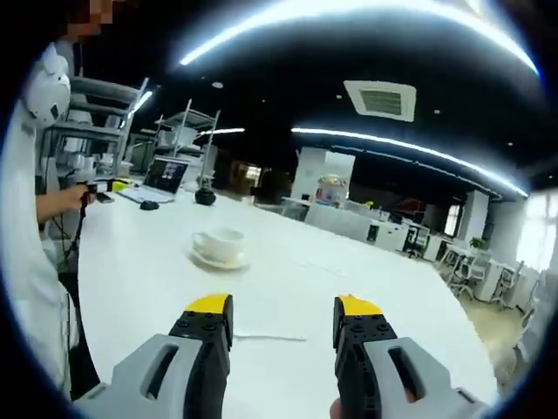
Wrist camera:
- the white table located at (131, 271) z distance from camera: 0.249 m
- the spoon located at (266, 337) range from camera: 0.220 m
- point (426, 121) observed depth: 1.979 m
- depth reading for point (349, 148): 4.988 m
- 3D distance between the white table located at (131, 271) and the spoon located at (266, 337): 0.276 m
- line length point (231, 102) to point (255, 305): 4.237 m
